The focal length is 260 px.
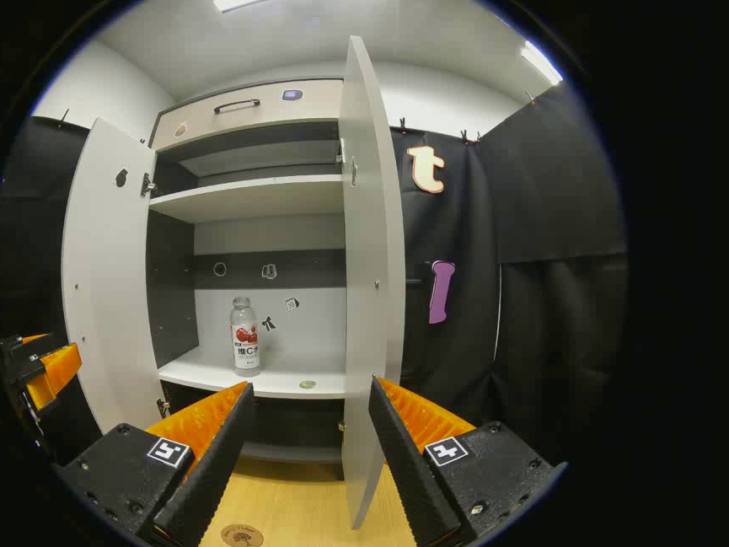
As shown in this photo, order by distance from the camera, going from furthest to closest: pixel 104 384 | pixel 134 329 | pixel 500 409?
pixel 500 409, pixel 134 329, pixel 104 384

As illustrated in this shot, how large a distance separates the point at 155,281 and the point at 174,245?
0.417 feet

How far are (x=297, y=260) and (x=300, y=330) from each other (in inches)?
8.18

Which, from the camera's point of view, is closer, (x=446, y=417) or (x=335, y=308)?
(x=446, y=417)

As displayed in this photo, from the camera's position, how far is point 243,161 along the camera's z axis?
57.9 cm

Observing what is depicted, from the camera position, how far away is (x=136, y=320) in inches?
13.51

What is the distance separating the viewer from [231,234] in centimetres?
60.7

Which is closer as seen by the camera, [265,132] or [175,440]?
[175,440]

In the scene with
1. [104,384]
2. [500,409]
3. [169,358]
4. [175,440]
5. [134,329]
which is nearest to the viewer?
[175,440]

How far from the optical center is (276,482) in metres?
0.36

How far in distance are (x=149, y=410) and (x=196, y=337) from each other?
0.30 m

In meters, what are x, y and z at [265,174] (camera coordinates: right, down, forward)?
(-0.263, -0.332, 0.636)

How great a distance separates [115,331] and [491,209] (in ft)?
4.53

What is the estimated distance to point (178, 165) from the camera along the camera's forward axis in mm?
484

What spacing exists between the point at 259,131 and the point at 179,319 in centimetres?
55.4

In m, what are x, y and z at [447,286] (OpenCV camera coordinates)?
(0.343, 0.049, 0.992)

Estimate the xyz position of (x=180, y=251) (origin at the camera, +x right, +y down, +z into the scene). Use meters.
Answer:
(-0.462, -0.078, 0.528)

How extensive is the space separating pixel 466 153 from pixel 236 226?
111.4 cm

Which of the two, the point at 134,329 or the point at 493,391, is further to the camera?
the point at 493,391

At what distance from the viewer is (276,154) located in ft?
1.88

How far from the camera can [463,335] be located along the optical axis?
999 mm

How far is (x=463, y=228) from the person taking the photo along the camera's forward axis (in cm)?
101.0

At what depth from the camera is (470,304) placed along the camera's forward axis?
1004mm
